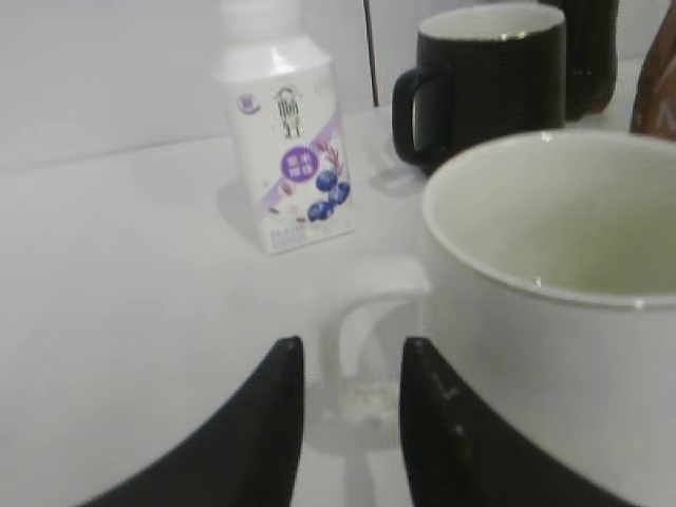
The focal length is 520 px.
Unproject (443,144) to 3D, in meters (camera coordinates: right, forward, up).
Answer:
(0.060, 0.297, 0.052)

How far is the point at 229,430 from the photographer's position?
0.08 metres

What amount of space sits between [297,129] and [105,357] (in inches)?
5.24

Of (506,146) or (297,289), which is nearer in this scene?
(506,146)

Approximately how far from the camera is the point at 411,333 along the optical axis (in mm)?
214

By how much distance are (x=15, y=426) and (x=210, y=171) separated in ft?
0.71

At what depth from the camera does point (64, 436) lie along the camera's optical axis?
193 millimetres

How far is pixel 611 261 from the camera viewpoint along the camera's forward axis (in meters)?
0.16

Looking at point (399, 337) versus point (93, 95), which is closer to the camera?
point (399, 337)

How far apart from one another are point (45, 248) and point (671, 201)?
1.040ft

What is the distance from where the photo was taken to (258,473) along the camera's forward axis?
0.07 metres

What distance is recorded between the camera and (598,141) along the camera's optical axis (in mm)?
151

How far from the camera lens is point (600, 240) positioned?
15.9 centimetres

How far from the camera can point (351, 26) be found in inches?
16.64

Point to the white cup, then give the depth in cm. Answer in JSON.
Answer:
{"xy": [549, 350], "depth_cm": 10.5}

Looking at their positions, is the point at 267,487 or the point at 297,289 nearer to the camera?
the point at 267,487

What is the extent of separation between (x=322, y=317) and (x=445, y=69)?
14.9 centimetres

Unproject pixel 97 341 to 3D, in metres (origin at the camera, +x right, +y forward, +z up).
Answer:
(-0.108, 0.235, -0.048)
